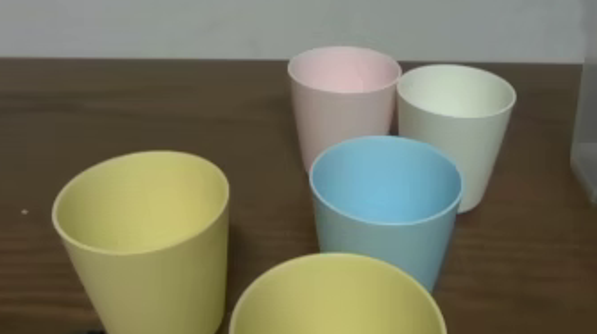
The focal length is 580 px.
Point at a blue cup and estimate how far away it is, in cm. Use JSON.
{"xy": [388, 184], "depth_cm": 32.2}
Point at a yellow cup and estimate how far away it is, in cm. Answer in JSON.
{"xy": [142, 206], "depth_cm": 29.3}
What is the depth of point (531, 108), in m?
0.540
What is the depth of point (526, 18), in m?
0.589
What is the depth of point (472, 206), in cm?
40.4
